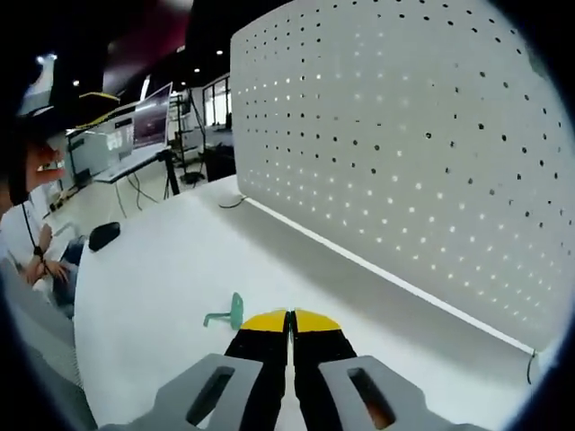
Input: How long would a straight line from the pegboard at pixel (x=404, y=162) to the spot at (x=346, y=345) be, in centimetres? Tell me briefly.
Output: About 16.6 cm apart.
Input: Which is nearer to the camera, would you say: the loose hook at pixel (x=232, y=314) or the spot at (x=346, y=345)? Tell me briefly.
Output: Closer: the spot at (x=346, y=345)
Input: Kindly provide the distance between the spot at (x=174, y=260) and the loose hook at pixel (x=232, y=314). In centimetres, please. Tell me briefly.
Output: Close to 14.8 cm.
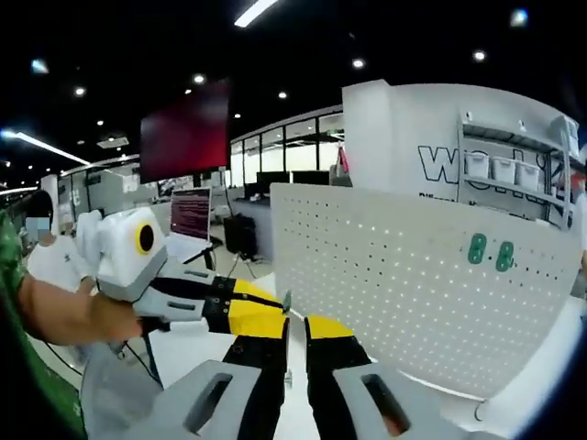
Input: How long would a straight line from the laptop at pixel (x=191, y=216) to the dark screen at pixel (x=188, y=138) be, in centimetres? Tell me briefly.
Output: About 35.7 cm apart.
Input: Which is nearer to the camera, would you say: the laptop at pixel (x=191, y=216) or the plate at pixel (x=404, y=284)? Tell me briefly.
Output: Closer: the plate
Input: Kindly provide the distance between the spot at (x=136, y=235) and the spot at (x=176, y=183). In centimetres, please. Tell me briefly.
Output: Close to 485.1 cm.
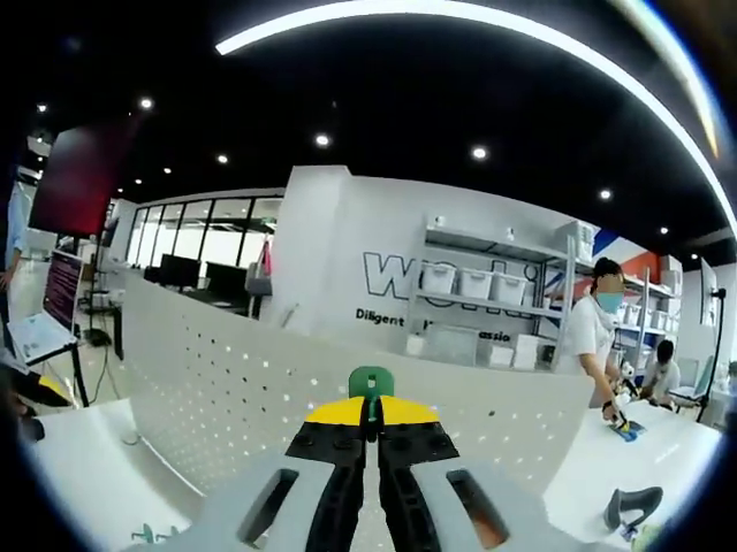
Input: How long would a straight line from the spot at (x=207, y=461) to the pegboard at pixel (x=230, y=380) be, in centimetres? Tell me briefly.
Output: About 18.0 cm apart.
Input: Which is nearer to the camera, would you say: the green hook assembly at pixel (x=371, y=381) or the pegboard at pixel (x=230, y=380)? Tell me briefly.
Output: Closer: the green hook assembly
Input: Kindly provide the distance between the green hook assembly at pixel (x=371, y=381) and the spot at (x=237, y=368). In centimetres, please. Tell me briefly.
Output: Close to 16.5 cm.
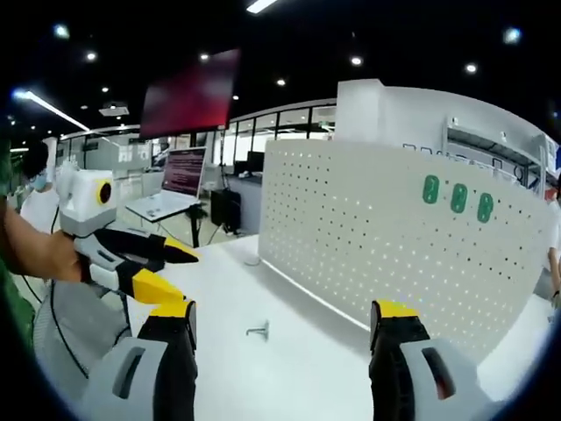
Input: How long would a straight line from the small loose hook at pixel (x=259, y=331) to the dark red screen at pixel (x=188, y=91) be, in centimetres? Tell me briefly.
Output: About 86.5 cm apart.
Input: Which is nearer to the camera, would you say: the small loose hook at pixel (x=259, y=331) or the dark red screen at pixel (x=188, y=91)? Tell me briefly.
Output: Closer: the small loose hook
Input: Kindly provide the distance between the white perforated mounting plate at pixel (x=394, y=236) and the spot at (x=225, y=248). In centimetres, please. Tell me briefly.
Output: Close to 54.2 cm.
